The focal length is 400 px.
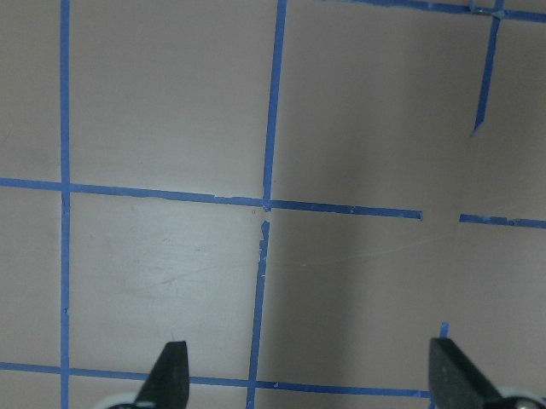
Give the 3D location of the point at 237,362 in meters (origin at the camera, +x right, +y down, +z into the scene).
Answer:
(-0.049, 0.203, 0.513)

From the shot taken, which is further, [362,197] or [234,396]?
[234,396]

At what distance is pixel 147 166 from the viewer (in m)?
0.472

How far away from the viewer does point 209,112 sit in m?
0.463

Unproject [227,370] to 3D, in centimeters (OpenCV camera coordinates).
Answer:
(-6.2, 21.4, 51.4)

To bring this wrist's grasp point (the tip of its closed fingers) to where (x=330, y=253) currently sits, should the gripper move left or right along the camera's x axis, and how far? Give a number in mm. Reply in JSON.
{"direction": "right", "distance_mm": 56}

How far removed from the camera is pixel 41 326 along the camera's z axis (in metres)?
0.500

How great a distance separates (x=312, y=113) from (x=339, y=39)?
8.8cm

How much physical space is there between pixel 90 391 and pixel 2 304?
0.158 m

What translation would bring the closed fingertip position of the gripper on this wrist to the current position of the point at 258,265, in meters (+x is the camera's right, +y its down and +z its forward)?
(-0.034, 0.017, 0.333)

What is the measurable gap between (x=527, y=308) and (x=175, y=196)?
1.538 feet

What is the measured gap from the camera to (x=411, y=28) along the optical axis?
17.82 inches

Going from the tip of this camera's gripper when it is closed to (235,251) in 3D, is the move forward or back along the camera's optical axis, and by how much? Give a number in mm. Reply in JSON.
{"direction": "forward", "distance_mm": 330}

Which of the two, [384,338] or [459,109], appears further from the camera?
[384,338]

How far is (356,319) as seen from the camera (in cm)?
50.6

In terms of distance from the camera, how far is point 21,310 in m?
0.496

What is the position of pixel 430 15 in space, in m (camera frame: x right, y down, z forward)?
(0.177, -0.218, 0.451)

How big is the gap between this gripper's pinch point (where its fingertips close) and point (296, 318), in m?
0.355

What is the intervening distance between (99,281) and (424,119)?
442 millimetres

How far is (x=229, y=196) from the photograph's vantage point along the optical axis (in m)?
0.479

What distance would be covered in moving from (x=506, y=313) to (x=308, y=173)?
31.5cm

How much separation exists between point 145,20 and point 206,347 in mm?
401

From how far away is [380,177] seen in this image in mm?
478

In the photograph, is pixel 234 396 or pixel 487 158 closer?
pixel 487 158

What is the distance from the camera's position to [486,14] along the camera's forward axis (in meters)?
0.451
